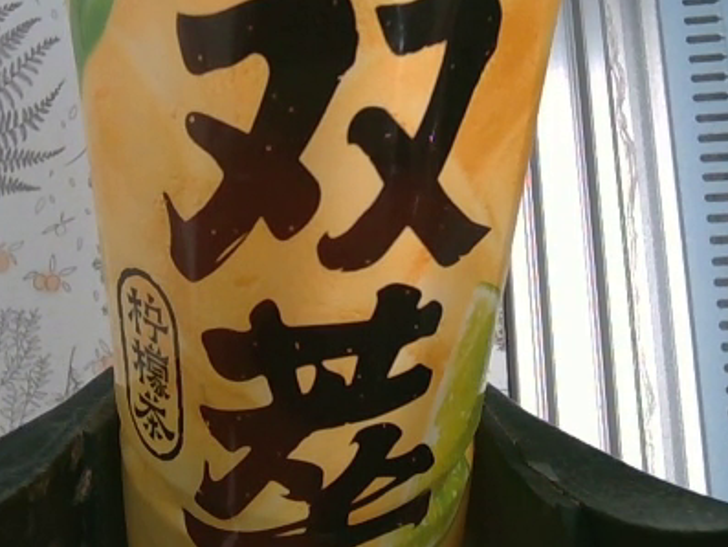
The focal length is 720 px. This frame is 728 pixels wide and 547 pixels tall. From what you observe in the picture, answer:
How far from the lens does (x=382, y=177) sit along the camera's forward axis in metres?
0.070

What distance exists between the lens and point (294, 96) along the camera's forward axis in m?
0.066

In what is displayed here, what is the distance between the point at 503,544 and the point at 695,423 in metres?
0.318

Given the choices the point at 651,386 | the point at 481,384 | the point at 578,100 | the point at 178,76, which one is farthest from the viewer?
the point at 578,100

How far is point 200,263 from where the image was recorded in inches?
2.88

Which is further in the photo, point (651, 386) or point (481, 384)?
point (651, 386)

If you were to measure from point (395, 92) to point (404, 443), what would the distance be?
4.1 cm

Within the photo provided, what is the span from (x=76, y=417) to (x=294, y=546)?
35 millimetres

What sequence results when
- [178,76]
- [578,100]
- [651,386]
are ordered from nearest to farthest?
[178,76]
[651,386]
[578,100]

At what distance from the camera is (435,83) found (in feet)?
0.224

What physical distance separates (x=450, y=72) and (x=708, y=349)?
14.19 inches

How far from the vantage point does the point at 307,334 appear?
7.5 cm

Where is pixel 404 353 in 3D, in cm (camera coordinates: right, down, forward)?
(0.4, 0.9, 8.0)

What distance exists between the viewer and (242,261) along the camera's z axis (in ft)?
0.236

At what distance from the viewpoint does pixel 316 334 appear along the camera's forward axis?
0.247ft

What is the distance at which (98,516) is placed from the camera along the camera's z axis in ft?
0.302

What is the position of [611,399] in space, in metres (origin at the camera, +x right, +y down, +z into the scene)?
(0.126, 0.064, 0.381)

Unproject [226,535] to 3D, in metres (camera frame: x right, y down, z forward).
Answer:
(-0.017, 0.032, 0.086)

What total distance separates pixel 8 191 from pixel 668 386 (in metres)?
0.385

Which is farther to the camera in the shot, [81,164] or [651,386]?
[81,164]

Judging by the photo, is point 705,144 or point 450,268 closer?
point 450,268

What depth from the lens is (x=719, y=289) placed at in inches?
15.26
